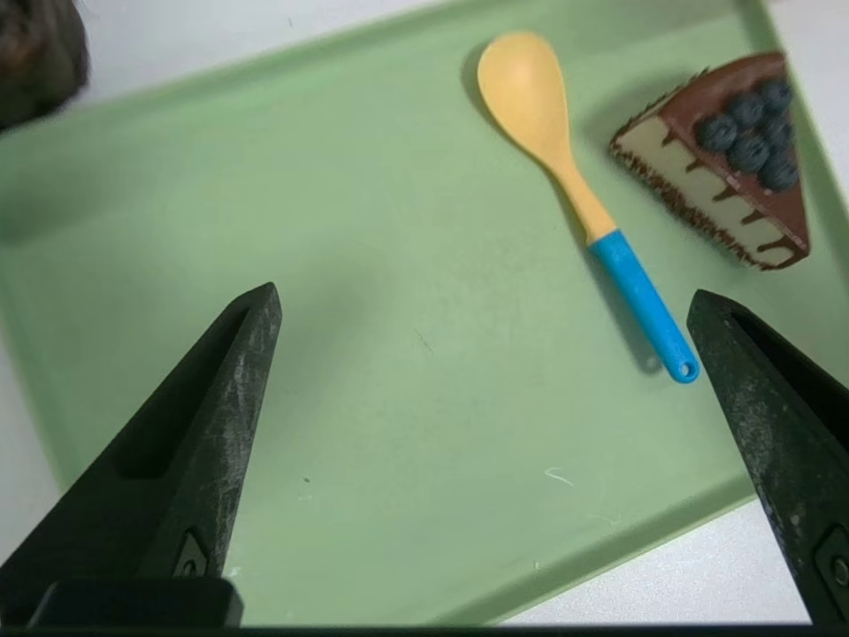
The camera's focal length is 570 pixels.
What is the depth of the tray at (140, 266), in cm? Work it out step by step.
Actual size ≈ 27.4 cm
Edge pixels: (339, 34), (548, 599)
Apparent size = √((548 - 339)² + (599 - 34)²) = 602 px
Depth = focal length × actual size / apparent size = 570 × 27.4 / 602 = 25.9 cm
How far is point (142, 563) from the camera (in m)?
0.06
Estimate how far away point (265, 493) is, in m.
0.25
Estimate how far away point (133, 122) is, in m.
0.25
